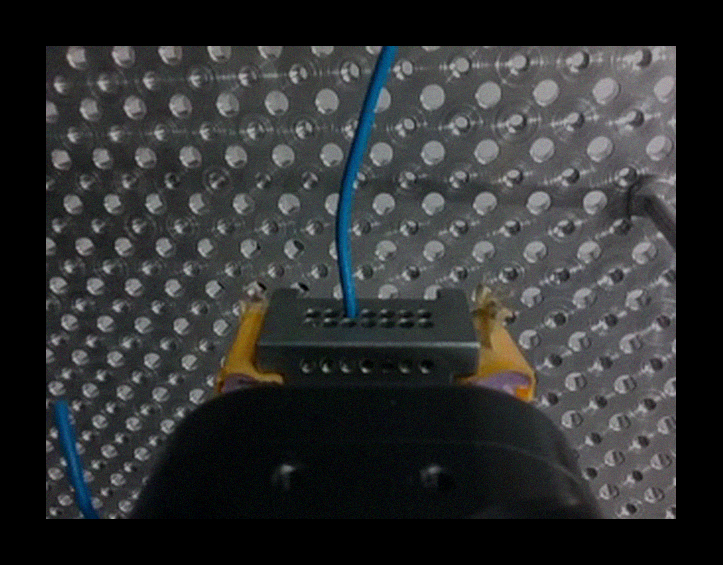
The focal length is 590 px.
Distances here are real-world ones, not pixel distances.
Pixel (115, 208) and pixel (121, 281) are 0.035 m apart.
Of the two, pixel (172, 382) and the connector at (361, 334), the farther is pixel (172, 382).
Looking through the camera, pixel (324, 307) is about 0.129 m away.
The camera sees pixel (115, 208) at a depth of 0.266 m.
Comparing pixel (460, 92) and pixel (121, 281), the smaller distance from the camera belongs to pixel (460, 92).
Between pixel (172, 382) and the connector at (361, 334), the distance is 0.207 m.
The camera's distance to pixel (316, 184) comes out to 0.242 m.
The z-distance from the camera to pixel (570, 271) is 0.236 m.
